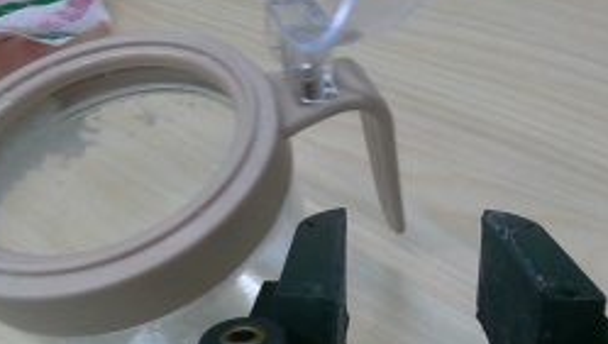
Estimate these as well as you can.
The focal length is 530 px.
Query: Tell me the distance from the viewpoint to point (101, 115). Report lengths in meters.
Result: 0.152m
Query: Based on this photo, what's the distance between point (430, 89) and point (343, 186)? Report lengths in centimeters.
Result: 7.3cm
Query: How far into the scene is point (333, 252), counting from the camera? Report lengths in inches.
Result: 3.3in
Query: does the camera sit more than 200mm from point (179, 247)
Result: nope
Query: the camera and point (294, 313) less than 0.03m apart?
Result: nope
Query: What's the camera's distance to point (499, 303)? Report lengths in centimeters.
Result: 8.9cm
